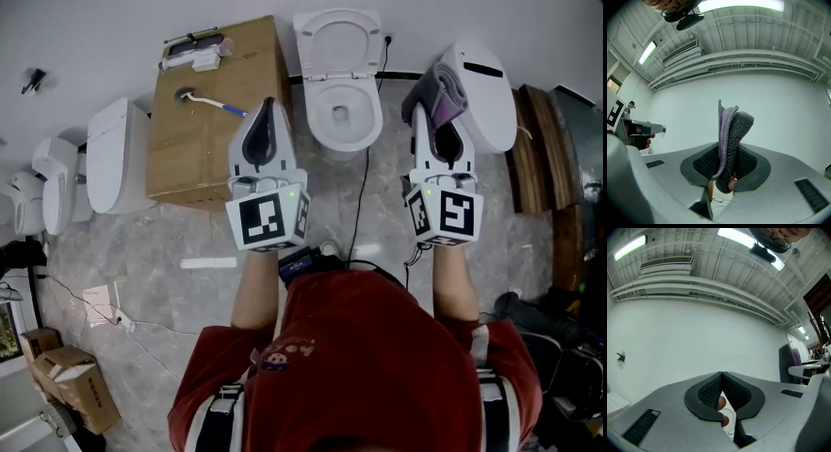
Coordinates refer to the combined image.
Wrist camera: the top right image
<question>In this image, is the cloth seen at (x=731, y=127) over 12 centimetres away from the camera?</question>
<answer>no</answer>
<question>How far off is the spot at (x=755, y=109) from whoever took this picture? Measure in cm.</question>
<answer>93.2 centimetres</answer>
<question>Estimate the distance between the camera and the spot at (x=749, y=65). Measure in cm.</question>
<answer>115.0 centimetres</answer>
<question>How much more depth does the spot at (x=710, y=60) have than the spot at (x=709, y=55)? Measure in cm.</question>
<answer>28.9 centimetres</answer>
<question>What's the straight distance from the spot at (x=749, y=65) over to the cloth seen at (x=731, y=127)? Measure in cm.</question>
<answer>161.5 centimetres</answer>
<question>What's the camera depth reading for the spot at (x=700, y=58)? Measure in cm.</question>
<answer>111.7 centimetres</answer>
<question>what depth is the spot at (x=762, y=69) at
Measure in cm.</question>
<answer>119.6 centimetres</answer>
